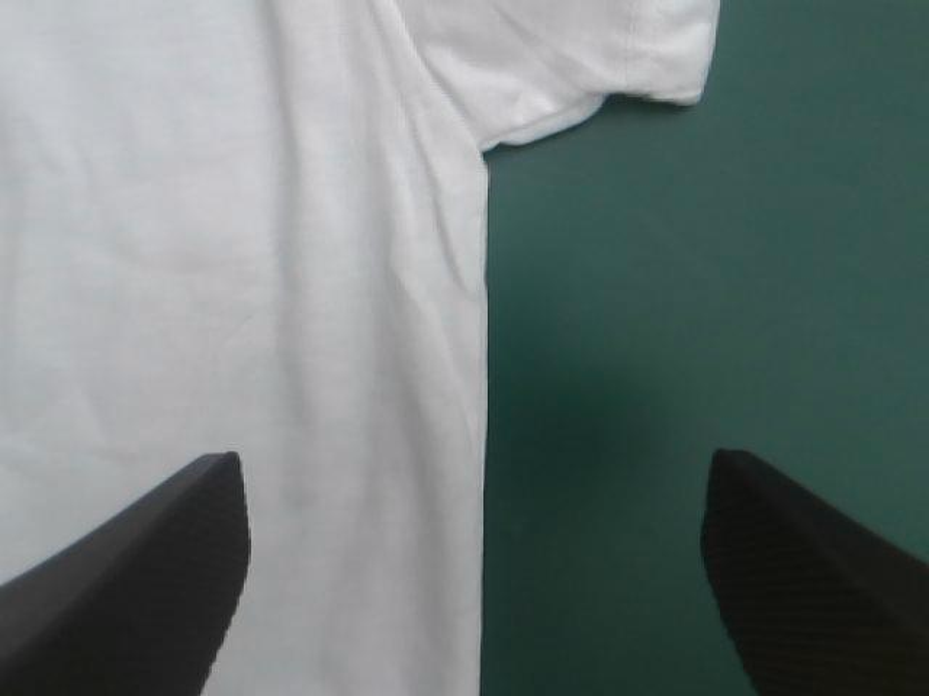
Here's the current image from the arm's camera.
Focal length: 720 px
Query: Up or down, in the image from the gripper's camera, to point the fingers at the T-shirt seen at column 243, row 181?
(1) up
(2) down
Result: (1)
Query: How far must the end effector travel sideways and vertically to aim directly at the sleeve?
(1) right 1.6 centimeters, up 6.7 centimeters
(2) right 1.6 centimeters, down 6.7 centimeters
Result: (1)
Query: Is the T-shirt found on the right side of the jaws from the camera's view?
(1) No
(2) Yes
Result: (1)
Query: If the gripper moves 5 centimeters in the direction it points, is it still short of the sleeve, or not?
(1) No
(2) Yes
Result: (2)
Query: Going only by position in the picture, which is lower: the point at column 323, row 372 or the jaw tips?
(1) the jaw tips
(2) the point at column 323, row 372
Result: (1)
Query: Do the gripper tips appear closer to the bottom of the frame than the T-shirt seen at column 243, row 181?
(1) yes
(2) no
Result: (1)
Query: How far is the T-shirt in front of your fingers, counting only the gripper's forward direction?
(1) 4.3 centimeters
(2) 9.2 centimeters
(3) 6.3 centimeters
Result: (2)
